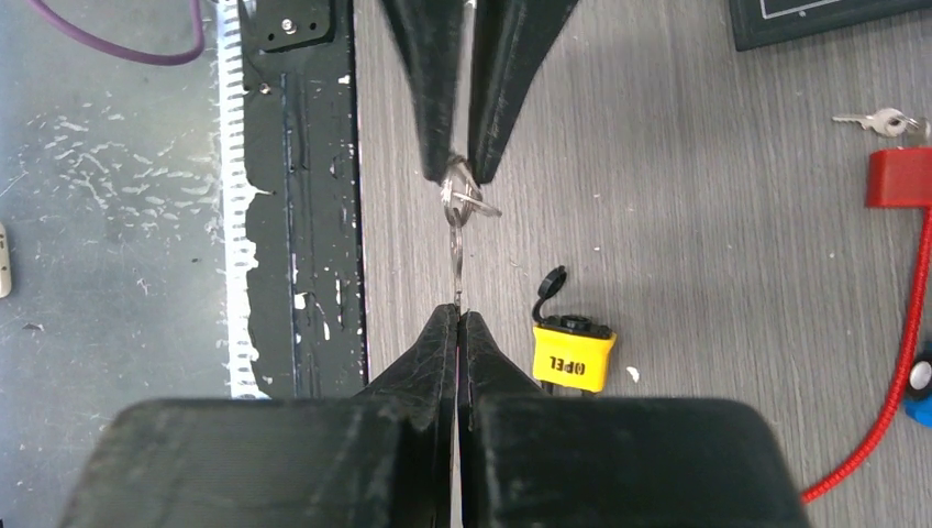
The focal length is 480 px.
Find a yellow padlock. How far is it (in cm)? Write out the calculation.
Position in the image: (574, 341)
Edges: (535, 320), (615, 338)
Span in pixels = sqrt((615 - 535)^2 + (338 - 320)^2) = 82 px
Actual span ≈ 5.0 cm
Depth = focal length * actual span / span in pixels = 480 * 5.0 / 82 = 29.3 cm
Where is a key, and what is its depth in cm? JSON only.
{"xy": [888, 120], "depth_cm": 26.1}
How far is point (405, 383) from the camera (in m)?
0.088
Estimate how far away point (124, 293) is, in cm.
43.6
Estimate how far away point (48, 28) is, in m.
0.470
